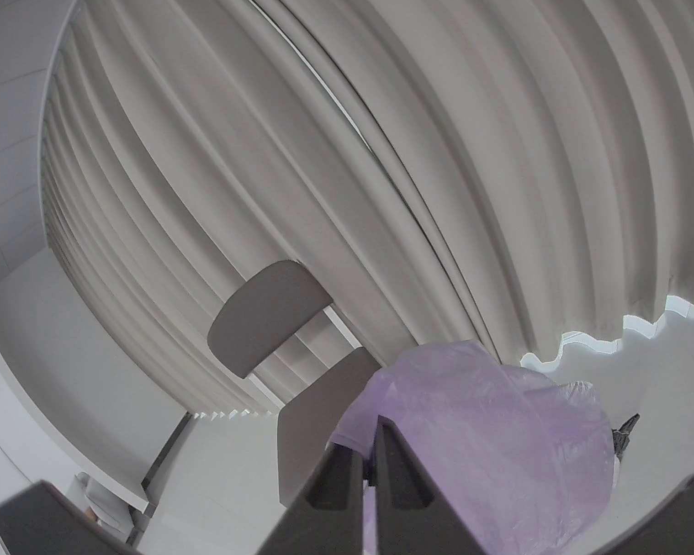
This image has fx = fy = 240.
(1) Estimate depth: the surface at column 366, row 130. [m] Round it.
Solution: 0.44
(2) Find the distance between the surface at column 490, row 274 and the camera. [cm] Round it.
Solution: 55
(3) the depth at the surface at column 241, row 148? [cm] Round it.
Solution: 61
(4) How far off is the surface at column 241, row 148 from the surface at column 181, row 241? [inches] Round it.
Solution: 19
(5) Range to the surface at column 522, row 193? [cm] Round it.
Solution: 43
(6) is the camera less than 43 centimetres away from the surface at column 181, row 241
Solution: Nope.
